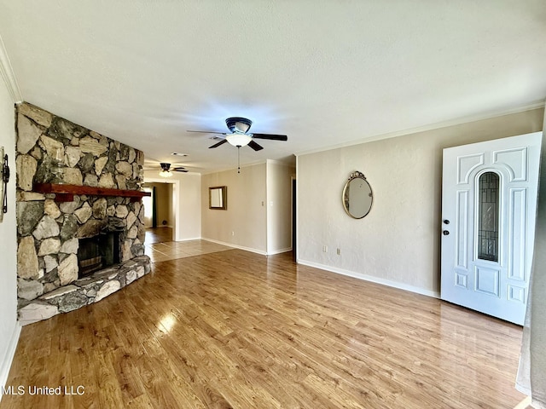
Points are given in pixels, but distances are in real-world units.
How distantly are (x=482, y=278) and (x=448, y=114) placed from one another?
6.47ft

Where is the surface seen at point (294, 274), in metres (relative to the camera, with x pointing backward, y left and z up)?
(-4.11, -0.39, -1.27)

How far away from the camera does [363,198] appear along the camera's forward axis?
12.5ft

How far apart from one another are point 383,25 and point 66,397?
311cm

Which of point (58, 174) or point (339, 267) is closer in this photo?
point (58, 174)

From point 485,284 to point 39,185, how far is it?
202 inches

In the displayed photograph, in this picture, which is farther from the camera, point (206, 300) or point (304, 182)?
point (304, 182)

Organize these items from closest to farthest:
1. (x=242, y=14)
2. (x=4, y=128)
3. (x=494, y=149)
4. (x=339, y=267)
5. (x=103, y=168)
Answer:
(x=242, y=14) < (x=4, y=128) < (x=494, y=149) < (x=103, y=168) < (x=339, y=267)

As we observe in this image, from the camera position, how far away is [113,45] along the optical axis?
1.51 m

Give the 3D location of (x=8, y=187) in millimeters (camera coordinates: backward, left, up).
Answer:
(-1953, 2276, 143)

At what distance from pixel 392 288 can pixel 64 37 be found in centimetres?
437

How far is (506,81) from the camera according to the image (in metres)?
1.99

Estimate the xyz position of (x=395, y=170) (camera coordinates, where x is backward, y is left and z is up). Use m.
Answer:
(-3.46, -1.87, 0.51)

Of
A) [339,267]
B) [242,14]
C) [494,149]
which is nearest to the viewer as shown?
[242,14]

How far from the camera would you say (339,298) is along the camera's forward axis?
10.1 ft

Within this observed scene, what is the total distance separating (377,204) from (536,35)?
246 cm

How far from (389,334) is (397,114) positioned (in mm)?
2440

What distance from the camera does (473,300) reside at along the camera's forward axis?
2.69 metres

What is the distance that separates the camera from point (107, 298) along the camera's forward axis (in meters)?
3.02

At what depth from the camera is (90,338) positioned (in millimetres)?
2135

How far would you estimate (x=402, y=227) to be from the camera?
11.2ft

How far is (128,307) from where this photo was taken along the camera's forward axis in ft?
9.15

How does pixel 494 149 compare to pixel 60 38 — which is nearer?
pixel 60 38
